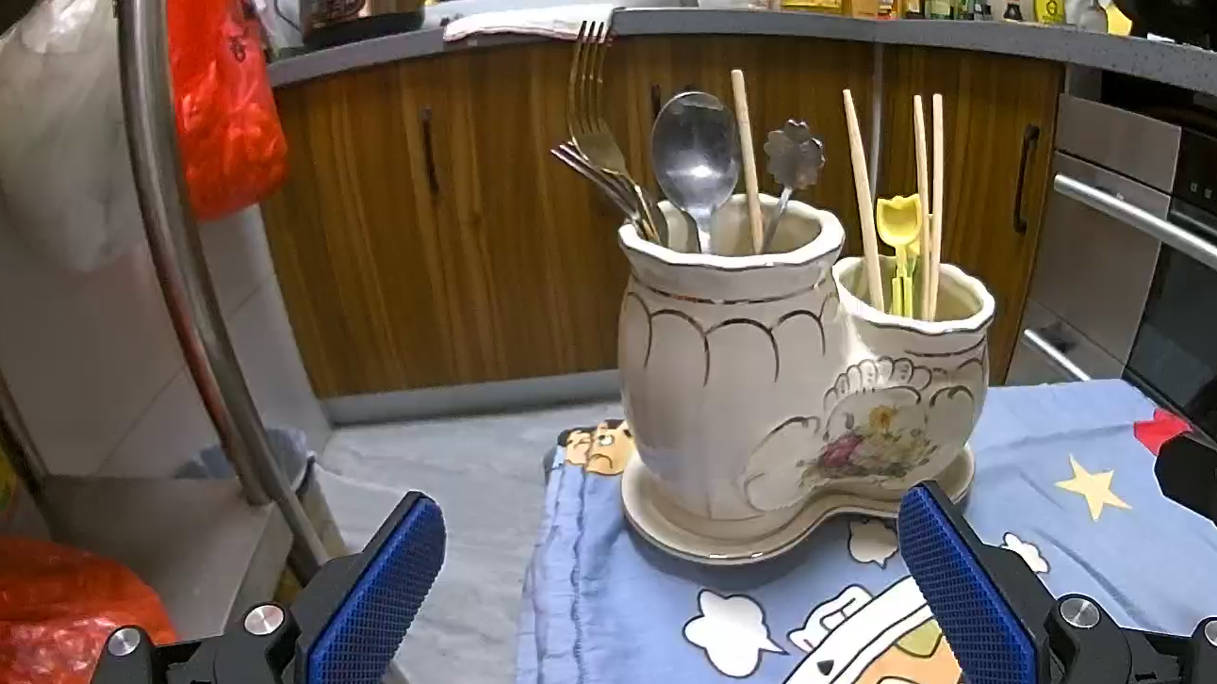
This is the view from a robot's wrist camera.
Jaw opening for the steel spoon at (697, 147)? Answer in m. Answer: The steel spoon at (697, 147): about 0.035m.
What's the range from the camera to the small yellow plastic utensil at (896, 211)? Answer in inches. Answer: Depth: 10.5in.
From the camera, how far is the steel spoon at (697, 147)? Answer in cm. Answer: 23.0cm.
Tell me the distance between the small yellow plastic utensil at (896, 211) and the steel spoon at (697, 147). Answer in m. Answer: Estimated: 0.108m.
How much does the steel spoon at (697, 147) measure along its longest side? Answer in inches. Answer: I'd guess 2.4in.
